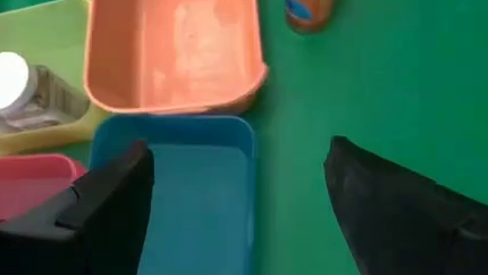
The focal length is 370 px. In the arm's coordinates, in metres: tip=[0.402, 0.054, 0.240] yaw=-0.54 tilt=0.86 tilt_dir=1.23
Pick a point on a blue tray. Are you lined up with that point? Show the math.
Blue tray: pixel (190, 192)
Spot straight below the gripper: (277, 241)
Error right in the picture ≈ -0.074 m
Error up in the picture ≈ 0.043 m
Picture right, in the arm's axes = (cos(yaw), sin(yaw)) = (cos(-0.54), sin(-0.54)) = (0.858, -0.514)
Picture up, in the arm's axes = (-sin(yaw), cos(yaw)) = (0.514, 0.858)
Move = error right * picture right + error up * picture up = -0.074 * (0.858, -0.514) + 0.043 * (0.514, 0.858) = (-0.041, 0.075) m
Target = tip + move = (0.402, 0.054) + (-0.041, 0.075) = (0.361, 0.129) m
Distance to move = sqrt((-0.041)^2 + 0.075^2) = 0.085 m
Lined up (within 0.02 m)? 0.085 >= 0.02, so no
